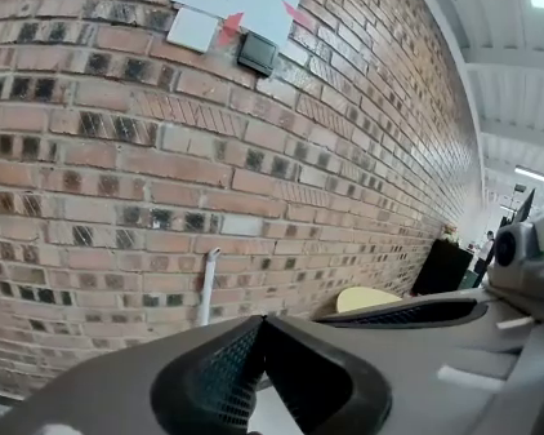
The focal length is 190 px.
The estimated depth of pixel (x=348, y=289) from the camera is ninety-three centimetres.
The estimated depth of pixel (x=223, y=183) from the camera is forty-six centimetres.
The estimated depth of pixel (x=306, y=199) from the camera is sixty-one centimetres.
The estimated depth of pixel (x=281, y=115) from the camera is forty-eight centimetres.
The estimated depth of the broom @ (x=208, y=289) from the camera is fifty centimetres.
